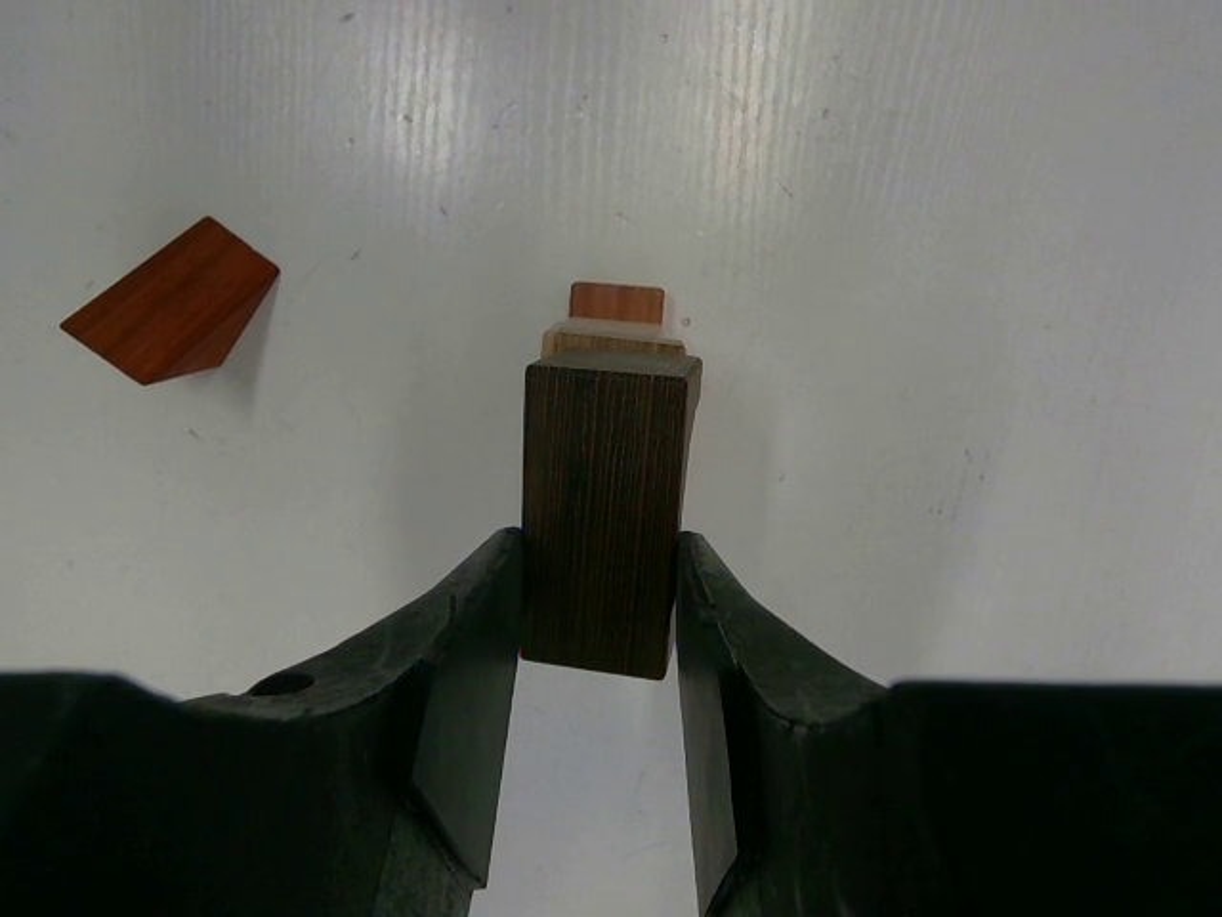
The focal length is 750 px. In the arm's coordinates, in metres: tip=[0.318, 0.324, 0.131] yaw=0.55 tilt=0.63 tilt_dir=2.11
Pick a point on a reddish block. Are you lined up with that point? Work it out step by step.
Reddish block: pixel (615, 304)
Going straight down, the gripper lands at: (599, 547)
Error right in the image ≈ 0.001 m
Error up in the image ≈ 0.042 m
Image right, in the arm's axes = (cos(yaw), sin(yaw)) = (cos(0.55), sin(0.55)) = (0.853, 0.523)
Image up, in the arm's axes = (-sin(yaw), cos(yaw)) = (-0.523, 0.853)
Move = error right * image right + error up * image up = 0.001 * (0.853, 0.523) + 0.042 * (-0.523, 0.853) = (-0.021, 0.036) m
Target = tip + move = (0.318, 0.324) + (-0.021, 0.036) = (0.297, 0.360) m
Distance to move = sqrt((-0.021)^2 + 0.036^2) = 0.042 m
Lined up (within 0.02 m)? 0.042 >= 0.02, so no
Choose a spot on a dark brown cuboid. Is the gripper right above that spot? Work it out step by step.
Dark brown cuboid: pixel (606, 512)
Going straight down, the gripper lands at: (599, 547)
Error right in the image ≈ 0.001 m
Error up in the image ≈ 0.009 m
Image right, in the arm's axes = (cos(yaw), sin(yaw)) = (cos(0.55), sin(0.55)) = (0.853, 0.523)
Image up, in the arm's axes = (-sin(yaw), cos(yaw)) = (-0.523, 0.853)
Move = error right * image right + error up * image up = 0.001 * (0.853, 0.523) + 0.009 * (-0.523, 0.853) = (-0.004, 0.008) m
Target = tip + move = (0.318, 0.324) + (-0.004, 0.008) = (0.314, 0.332) m
Distance to move = sqrt((-0.004)^2 + 0.008^2) = 0.009 m
Lined up (within 0.02 m)? 0.009 < 0.02, so yes
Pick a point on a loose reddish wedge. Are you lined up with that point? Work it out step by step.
Loose reddish wedge: pixel (174, 298)
Going straight down, the gripper lands at: (599, 547)
Error right in the image ≈ -0.135 m
Error up in the image ≈ 0.045 m
Image right, in the arm's axes = (cos(yaw), sin(yaw)) = (cos(0.55), sin(0.55)) = (0.853, 0.523)
Image up, in the arm's axes = (-sin(yaw), cos(yaw)) = (-0.523, 0.853)
Move = error right * image right + error up * image up = -0.135 * (0.853, 0.523) + 0.045 * (-0.523, 0.853) = (-0.139, -0.032) m
Target = tip + move = (0.318, 0.324) + (-0.139, -0.032) = (0.179, 0.292) m
Distance to move = sqrt((-0.139)^2 + (-0.032)^2) = 0.143 m
Lined up (within 0.02 m)? 0.143 >= 0.02, so no
